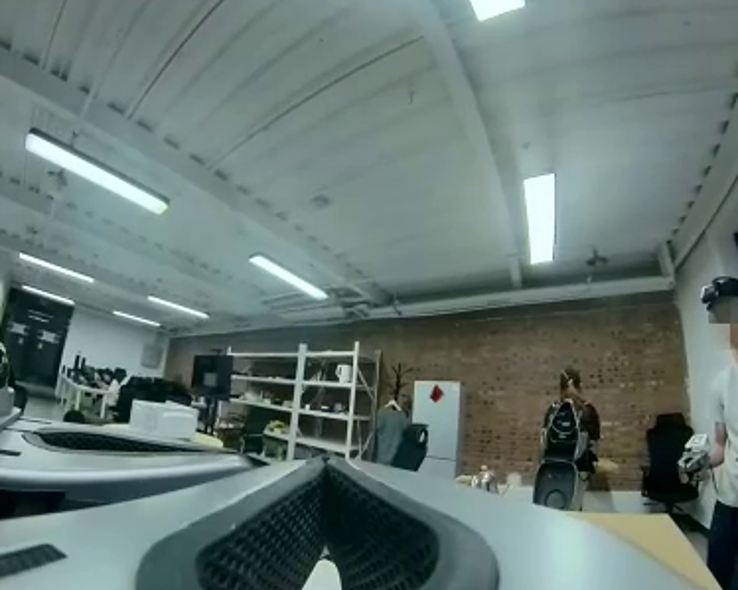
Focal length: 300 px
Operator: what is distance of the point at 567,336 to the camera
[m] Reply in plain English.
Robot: 3.25 m, roughly.
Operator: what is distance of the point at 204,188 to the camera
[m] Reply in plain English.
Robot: 2.10 m, roughly.
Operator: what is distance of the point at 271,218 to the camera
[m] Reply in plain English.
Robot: 2.71 m, roughly.
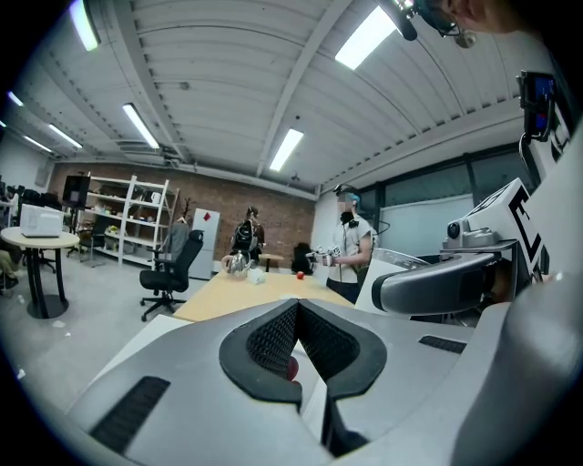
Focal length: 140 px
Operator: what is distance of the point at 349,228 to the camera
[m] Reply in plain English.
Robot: 1.23 m, roughly.
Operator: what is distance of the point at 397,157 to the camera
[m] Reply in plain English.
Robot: 1.76 m, roughly.
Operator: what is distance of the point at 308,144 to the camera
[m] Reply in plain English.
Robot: 2.24 m, roughly.
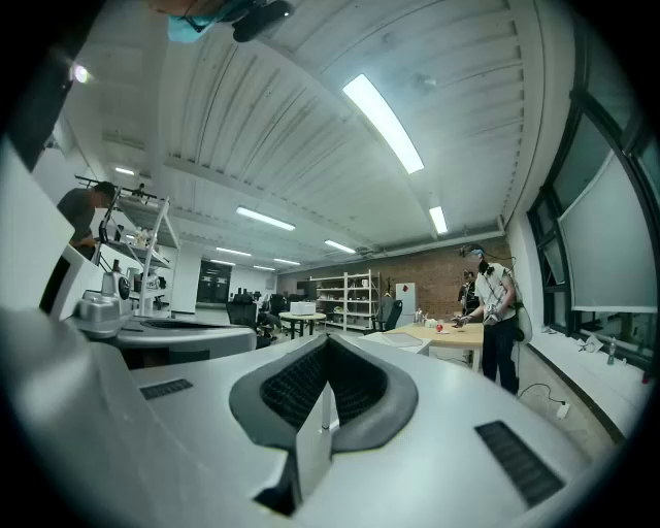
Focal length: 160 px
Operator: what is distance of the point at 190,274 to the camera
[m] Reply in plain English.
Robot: 5.01 m, roughly.
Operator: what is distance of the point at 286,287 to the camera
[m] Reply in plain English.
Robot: 6.84 m, roughly.
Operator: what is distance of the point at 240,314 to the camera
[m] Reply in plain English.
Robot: 2.21 m, roughly.
